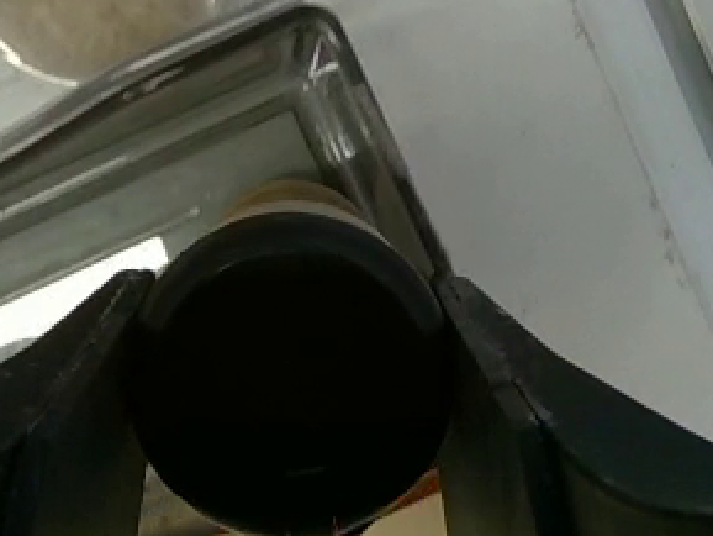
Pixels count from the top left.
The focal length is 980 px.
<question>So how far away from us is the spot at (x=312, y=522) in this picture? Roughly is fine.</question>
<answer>I'd estimate 12 cm.</answer>
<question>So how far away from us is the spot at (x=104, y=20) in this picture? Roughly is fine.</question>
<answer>The camera is 15 cm from the spot at (x=104, y=20).</answer>
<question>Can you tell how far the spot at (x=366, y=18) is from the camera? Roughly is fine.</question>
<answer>I'd estimate 22 cm.</answer>
